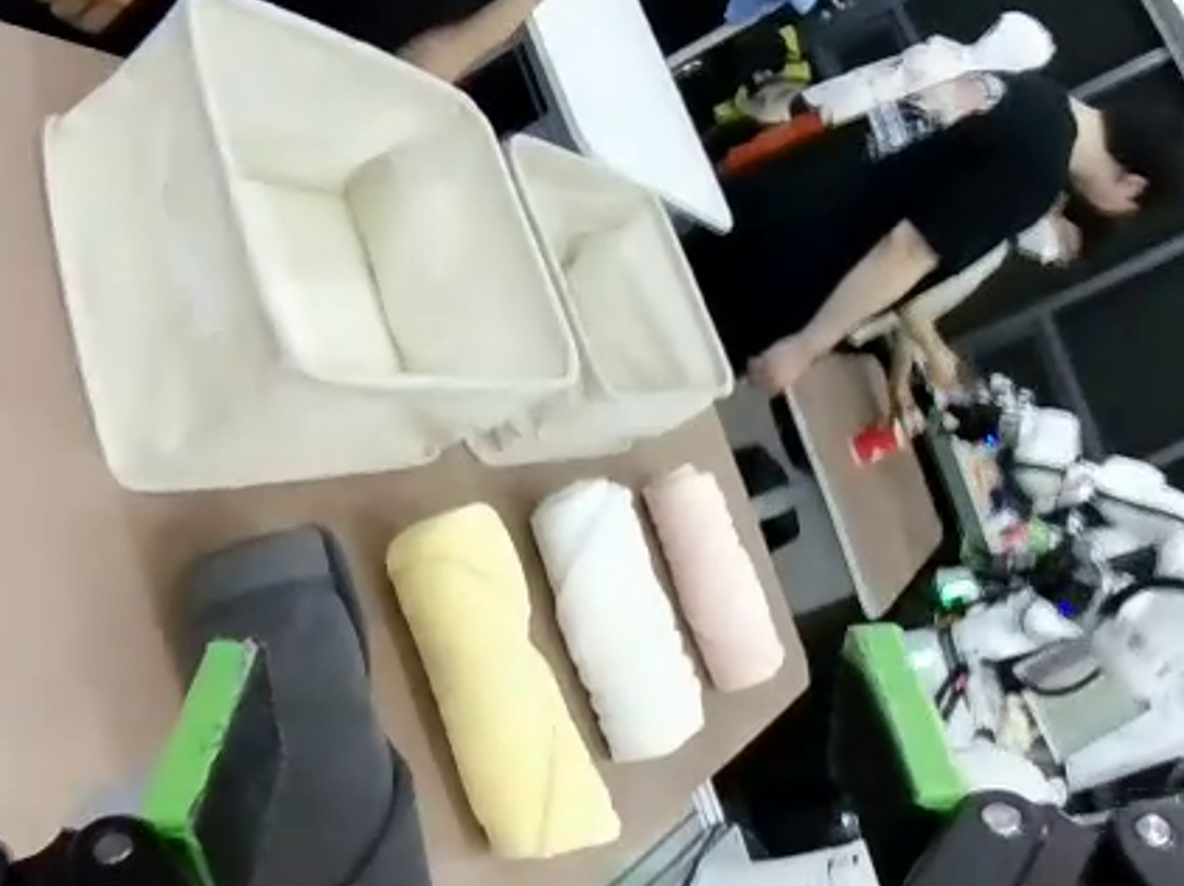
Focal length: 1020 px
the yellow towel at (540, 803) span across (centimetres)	7
